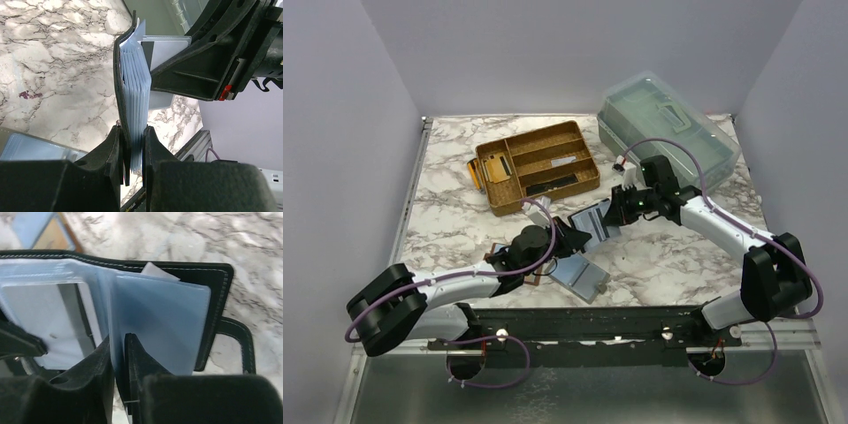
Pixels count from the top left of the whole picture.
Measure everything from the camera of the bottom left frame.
The pale credit card at <161, 270> or point <62, 398>, which one's closer?
(a) point <62, 398> (b) the pale credit card at <161, 270>
=> a
Need depth of point <262, 363> from the camera.
(a) 47cm (b) 10cm (c) 21cm
=> c
Along the viewing direction, how far away is point <39, 352>?
(a) 16cm (b) 29cm
=> a
Which is nearest the camera out of point <28, 218> and point <194, 259>?
(a) point <194, 259> (b) point <28, 218>
=> a
Checking: how far is point <230, 338> from my camera right now?
(a) 34cm (b) 22cm
=> b
Point <28, 218> is how far from the pale credit card at <161, 270>?
(a) 18cm (b) 109cm (c) 33cm (d) 60cm
=> c
From where this photo was taken, how far away is point <94, 236>?
(a) 7cm (b) 61cm (c) 29cm (d) 14cm
=> c
